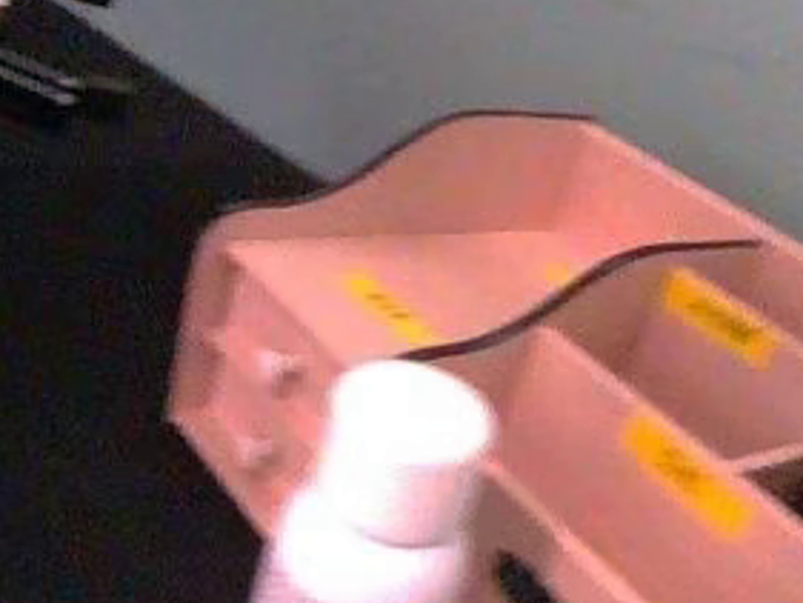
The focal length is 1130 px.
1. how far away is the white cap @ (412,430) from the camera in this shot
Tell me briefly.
The estimated depth of the white cap @ (412,430) from the camera is 23.1 cm.
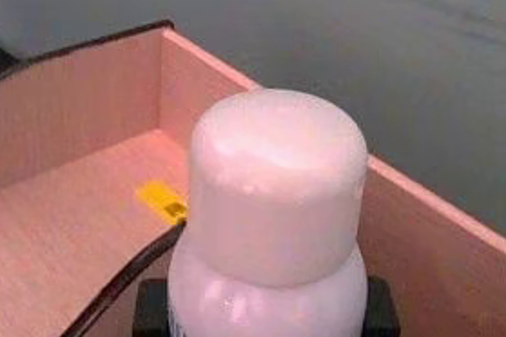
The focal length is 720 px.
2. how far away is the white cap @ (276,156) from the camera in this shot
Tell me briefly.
The estimated depth of the white cap @ (276,156) from the camera is 12.5 cm.
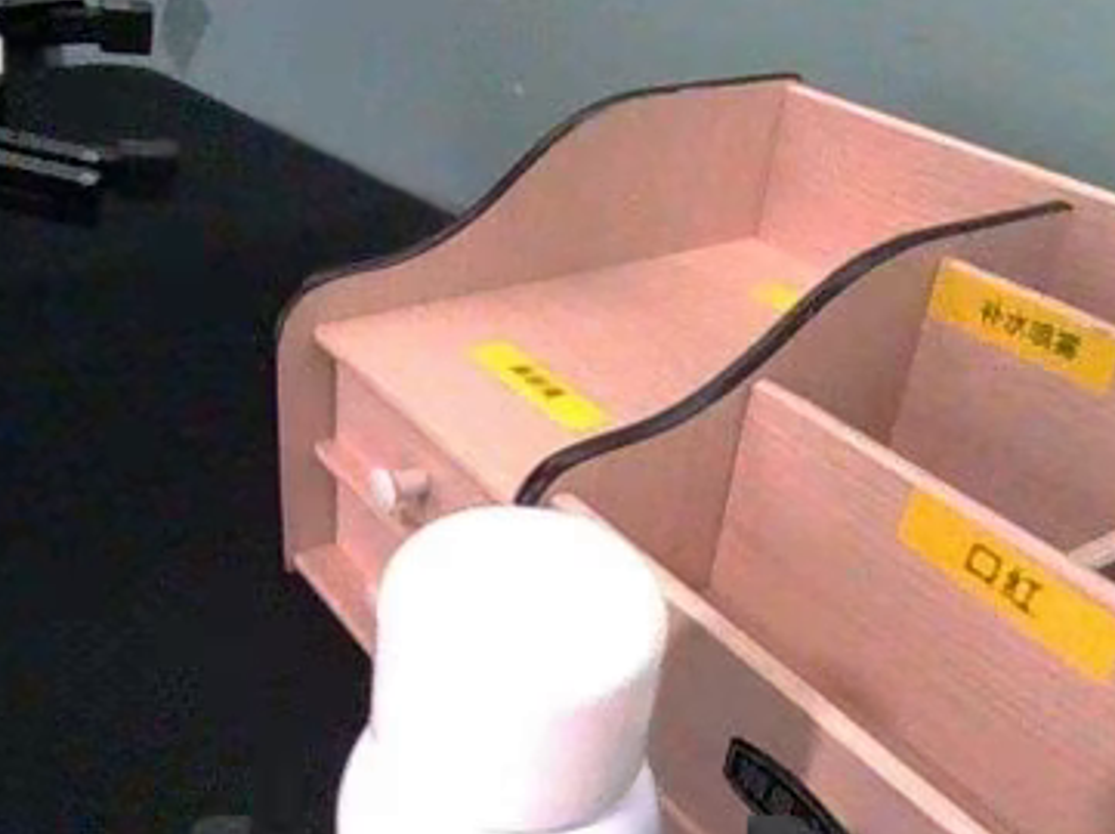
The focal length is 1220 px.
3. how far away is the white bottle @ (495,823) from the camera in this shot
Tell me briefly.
The estimated depth of the white bottle @ (495,823) from the camera is 14.6 cm.
